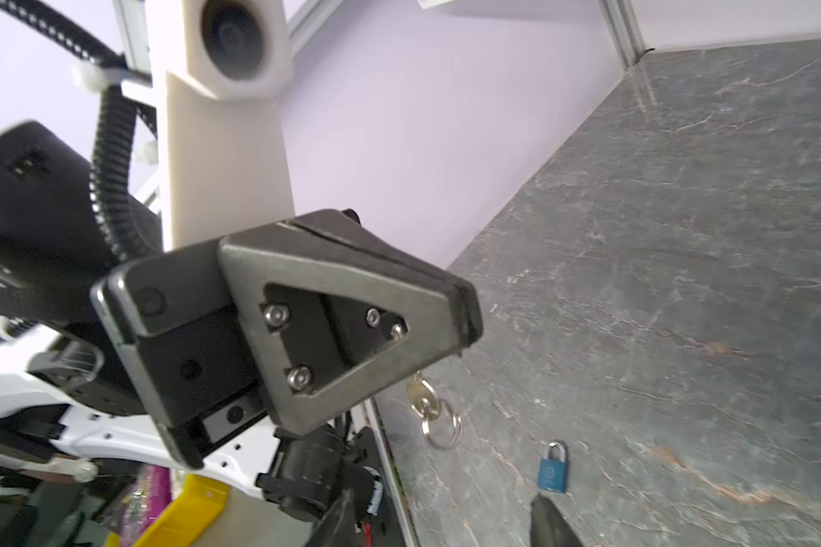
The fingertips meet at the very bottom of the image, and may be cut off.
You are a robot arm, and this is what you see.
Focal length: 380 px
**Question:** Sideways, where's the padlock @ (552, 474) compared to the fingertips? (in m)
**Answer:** right by 0.105 m

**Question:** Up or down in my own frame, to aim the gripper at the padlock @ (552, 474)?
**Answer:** down

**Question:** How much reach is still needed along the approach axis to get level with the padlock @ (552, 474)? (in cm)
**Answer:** 18.5 cm

